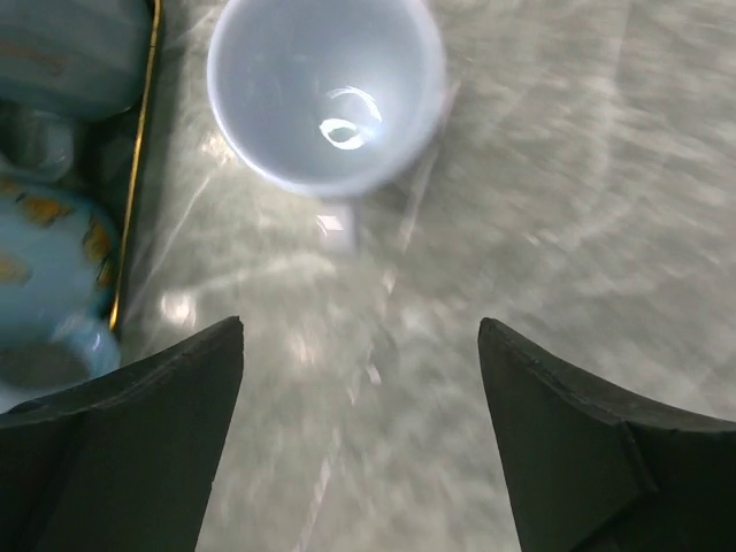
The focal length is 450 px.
[request] How far in front of the tool tip does the white mug at (326, 86) sit along the approach axis, ignoring sideways offset? Report lengths in cm.
[reply] 11.8 cm
[request] The white mug at (326, 86), relative to the gripper: left side or right side?
[reply] left
